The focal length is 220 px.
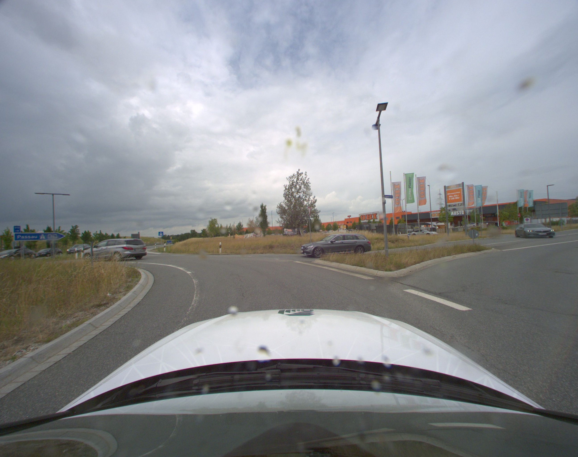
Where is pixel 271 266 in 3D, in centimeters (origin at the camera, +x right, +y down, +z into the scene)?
(-102, 177, 1000)

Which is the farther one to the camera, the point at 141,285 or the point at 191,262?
the point at 191,262

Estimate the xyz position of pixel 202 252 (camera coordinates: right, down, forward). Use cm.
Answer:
(-828, 227, 1967)

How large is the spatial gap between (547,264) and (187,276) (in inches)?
551

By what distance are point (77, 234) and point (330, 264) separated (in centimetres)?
8386

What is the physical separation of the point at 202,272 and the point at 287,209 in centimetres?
2436

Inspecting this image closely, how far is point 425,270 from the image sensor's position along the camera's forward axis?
780 cm

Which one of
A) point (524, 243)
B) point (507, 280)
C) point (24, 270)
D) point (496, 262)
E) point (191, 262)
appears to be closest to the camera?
point (507, 280)

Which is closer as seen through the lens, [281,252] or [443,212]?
[281,252]

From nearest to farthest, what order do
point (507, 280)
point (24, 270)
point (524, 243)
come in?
point (507, 280) → point (24, 270) → point (524, 243)

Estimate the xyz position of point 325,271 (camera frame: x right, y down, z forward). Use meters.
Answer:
(1.22, 1.65, 8.12)

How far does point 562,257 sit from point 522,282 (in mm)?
7673

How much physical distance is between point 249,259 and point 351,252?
5838 mm

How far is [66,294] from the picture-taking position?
15.5 feet

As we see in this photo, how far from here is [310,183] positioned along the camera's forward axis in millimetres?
33770

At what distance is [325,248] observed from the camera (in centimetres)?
1329

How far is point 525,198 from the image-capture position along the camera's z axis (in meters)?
56.3

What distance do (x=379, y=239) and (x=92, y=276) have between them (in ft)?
75.3

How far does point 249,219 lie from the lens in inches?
2697

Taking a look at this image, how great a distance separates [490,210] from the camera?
7973cm

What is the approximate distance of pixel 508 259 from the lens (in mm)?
10149

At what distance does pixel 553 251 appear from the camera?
11.9 meters

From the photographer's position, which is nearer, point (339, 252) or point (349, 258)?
point (349, 258)
